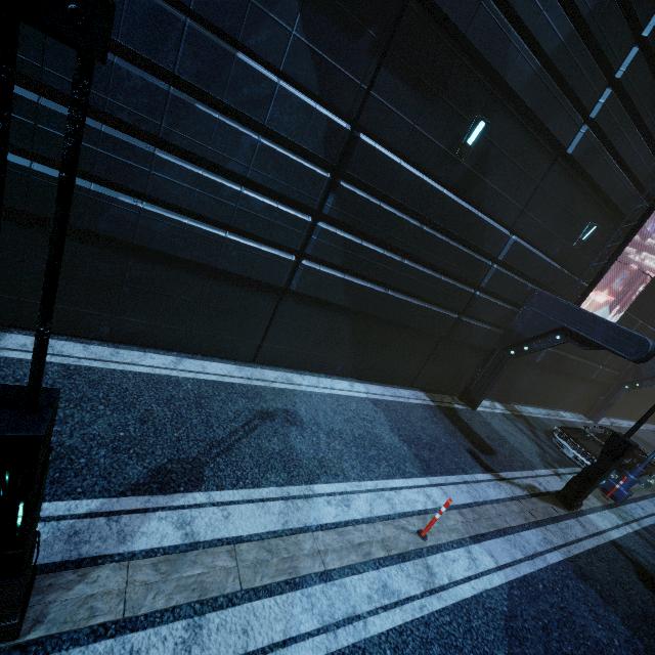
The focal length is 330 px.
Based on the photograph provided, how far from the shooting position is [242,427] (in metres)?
6.46

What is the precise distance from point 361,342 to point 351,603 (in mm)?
6303

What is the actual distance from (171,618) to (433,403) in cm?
962

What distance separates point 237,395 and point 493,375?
9.52 metres

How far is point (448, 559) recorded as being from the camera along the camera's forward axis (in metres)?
5.84

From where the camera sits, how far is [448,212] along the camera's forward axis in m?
8.38

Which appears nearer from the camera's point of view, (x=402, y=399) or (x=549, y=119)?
(x=549, y=119)

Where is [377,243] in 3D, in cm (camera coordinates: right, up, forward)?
(125, 213, 826)

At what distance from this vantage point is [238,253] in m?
6.83

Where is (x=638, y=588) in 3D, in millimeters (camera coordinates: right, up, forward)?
(7017, -5907, 7398)

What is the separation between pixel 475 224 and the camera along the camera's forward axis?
29.3ft

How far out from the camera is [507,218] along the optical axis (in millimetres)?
9547

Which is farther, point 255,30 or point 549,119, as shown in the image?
point 549,119

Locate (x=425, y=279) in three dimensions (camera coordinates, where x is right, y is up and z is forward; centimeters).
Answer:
(275, 134, 922)

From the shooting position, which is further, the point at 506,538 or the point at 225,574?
the point at 506,538

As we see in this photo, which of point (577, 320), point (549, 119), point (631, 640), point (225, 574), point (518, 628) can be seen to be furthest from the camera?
point (577, 320)

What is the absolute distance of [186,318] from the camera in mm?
7320

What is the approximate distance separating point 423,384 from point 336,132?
8822mm

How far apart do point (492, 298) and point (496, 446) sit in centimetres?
486

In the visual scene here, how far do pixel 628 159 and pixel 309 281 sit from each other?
1065 centimetres

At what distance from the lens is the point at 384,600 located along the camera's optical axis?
4684mm

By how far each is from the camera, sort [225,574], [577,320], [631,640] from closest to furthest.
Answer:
[225,574] < [631,640] < [577,320]

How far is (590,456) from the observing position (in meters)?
11.9
